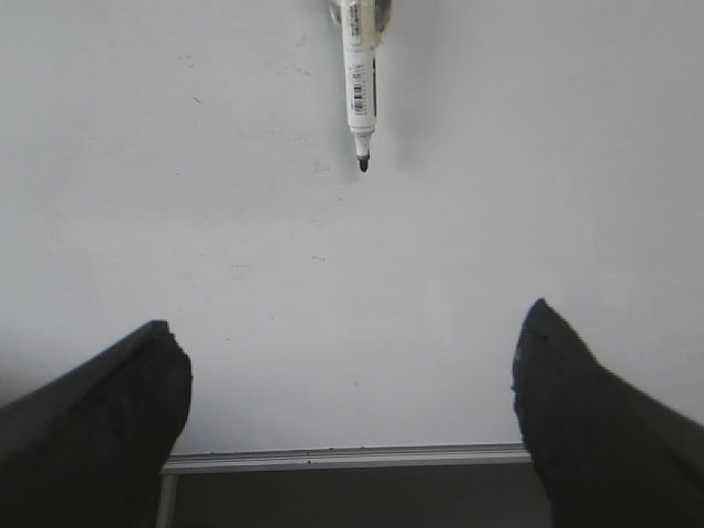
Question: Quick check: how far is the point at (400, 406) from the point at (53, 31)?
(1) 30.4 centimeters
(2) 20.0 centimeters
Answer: (1) 30.4 centimeters

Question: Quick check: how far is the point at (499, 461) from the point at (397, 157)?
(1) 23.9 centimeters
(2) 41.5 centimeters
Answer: (1) 23.9 centimeters

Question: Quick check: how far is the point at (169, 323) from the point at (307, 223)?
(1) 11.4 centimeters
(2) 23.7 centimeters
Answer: (1) 11.4 centimeters

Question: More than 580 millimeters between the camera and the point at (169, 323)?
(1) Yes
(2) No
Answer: (2) No

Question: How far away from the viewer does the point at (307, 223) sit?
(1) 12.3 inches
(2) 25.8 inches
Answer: (1) 12.3 inches

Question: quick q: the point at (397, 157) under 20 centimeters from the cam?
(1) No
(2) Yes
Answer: (1) No

